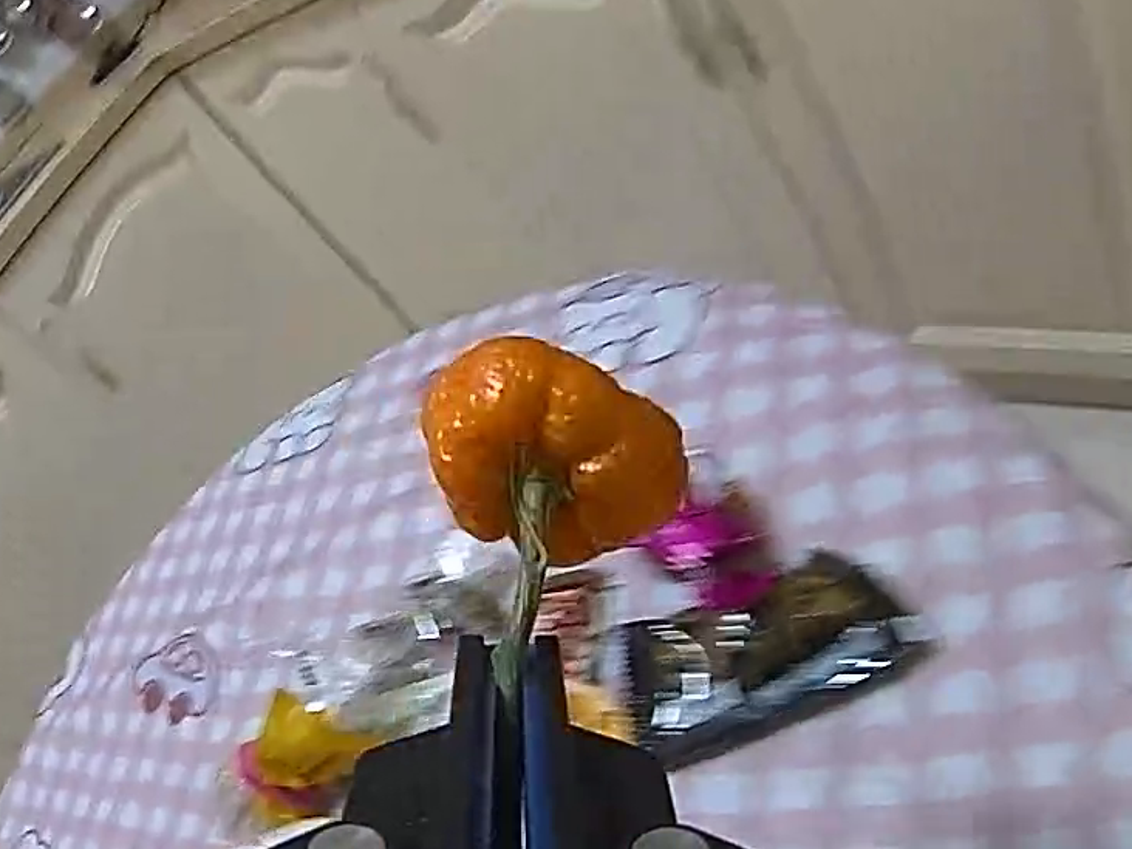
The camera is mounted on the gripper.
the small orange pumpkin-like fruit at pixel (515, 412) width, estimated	2.6 cm.
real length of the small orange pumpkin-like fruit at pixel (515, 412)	3.8 cm.
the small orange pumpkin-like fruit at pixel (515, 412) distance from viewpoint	12.5 cm.
